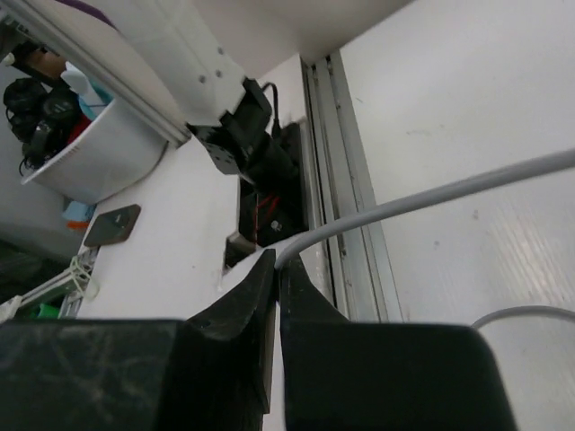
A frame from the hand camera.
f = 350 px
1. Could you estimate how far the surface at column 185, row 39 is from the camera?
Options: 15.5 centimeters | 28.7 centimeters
28.7 centimeters
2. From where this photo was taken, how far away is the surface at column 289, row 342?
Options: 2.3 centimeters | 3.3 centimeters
3.3 centimeters
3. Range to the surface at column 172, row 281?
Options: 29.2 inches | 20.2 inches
20.2 inches
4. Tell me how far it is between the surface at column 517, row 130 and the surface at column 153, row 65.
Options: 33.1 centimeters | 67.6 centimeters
33.1 centimeters
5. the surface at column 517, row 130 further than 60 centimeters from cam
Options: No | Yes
No
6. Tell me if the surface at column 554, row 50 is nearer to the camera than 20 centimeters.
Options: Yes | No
No
